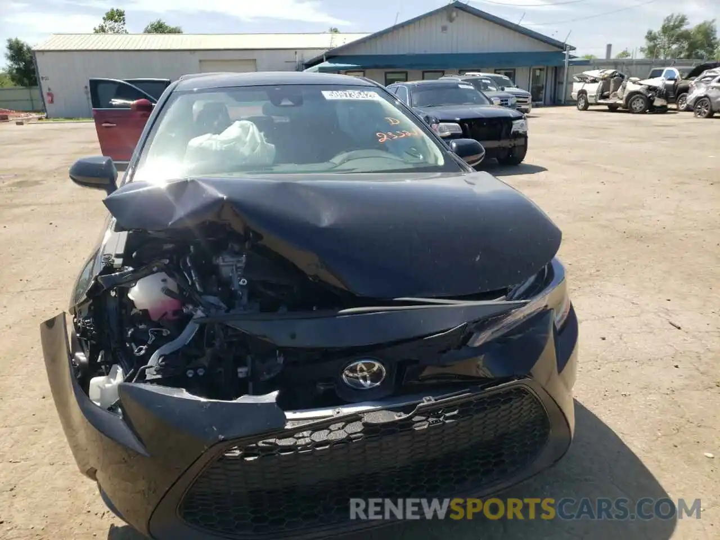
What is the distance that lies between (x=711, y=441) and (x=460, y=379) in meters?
1.69

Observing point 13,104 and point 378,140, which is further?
point 13,104

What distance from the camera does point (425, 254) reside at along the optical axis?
2070 millimetres

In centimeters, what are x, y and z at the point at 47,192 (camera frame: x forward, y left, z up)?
(937, 520, 130)

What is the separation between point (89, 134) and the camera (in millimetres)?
22547

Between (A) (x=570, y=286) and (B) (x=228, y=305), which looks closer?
(B) (x=228, y=305)

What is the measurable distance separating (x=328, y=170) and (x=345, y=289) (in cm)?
120

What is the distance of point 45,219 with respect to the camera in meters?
7.39

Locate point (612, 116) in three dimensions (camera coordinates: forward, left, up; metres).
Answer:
(22.67, -10.18, 6.17)

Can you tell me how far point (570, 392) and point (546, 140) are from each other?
14.0 metres

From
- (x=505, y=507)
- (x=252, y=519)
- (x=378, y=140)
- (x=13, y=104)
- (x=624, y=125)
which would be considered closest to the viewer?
(x=252, y=519)

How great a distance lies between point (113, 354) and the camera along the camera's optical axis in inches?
79.5

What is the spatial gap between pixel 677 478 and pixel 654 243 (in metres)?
3.77

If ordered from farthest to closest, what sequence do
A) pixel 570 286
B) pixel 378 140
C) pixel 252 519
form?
pixel 570 286 → pixel 378 140 → pixel 252 519

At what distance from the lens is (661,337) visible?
3.74 metres

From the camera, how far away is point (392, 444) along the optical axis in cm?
177

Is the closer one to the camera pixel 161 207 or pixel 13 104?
pixel 161 207

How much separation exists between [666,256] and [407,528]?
4252 millimetres

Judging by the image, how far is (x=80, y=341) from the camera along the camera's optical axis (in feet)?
6.81

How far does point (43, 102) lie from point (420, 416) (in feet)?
145

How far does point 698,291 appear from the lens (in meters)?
4.47

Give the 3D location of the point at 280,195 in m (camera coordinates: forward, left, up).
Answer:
(2.15, 0.30, 0.29)

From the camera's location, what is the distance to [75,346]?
205 centimetres
